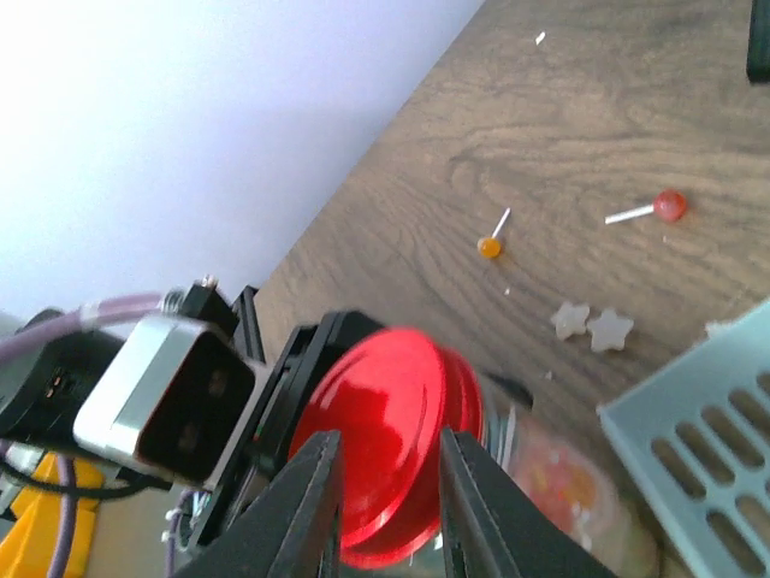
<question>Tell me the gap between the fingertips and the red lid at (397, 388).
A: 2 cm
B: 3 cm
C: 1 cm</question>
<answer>B</answer>
